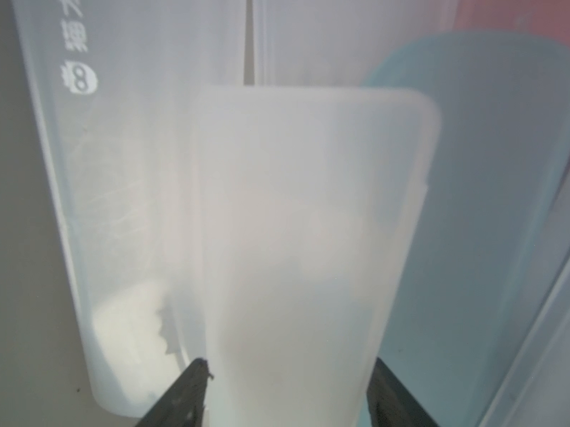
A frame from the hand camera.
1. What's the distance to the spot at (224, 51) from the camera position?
The camera is 99 millimeters from the spot at (224, 51).
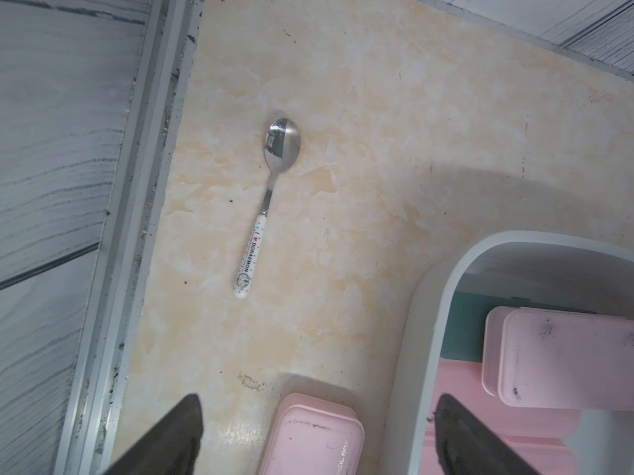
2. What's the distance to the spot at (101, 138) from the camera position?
The camera is 270 millimeters from the spot at (101, 138).
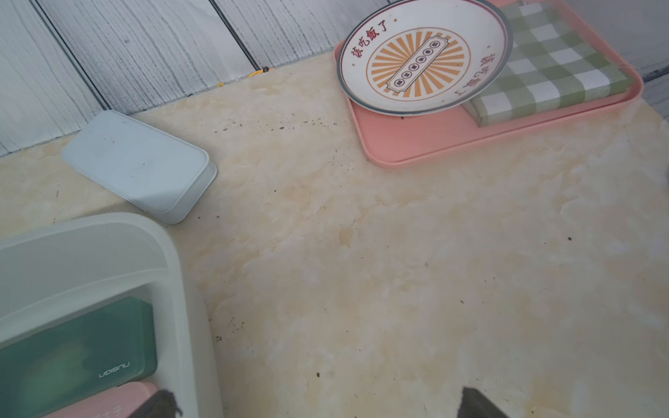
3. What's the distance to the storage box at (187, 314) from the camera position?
The camera is 183 millimeters from the storage box at (187, 314).
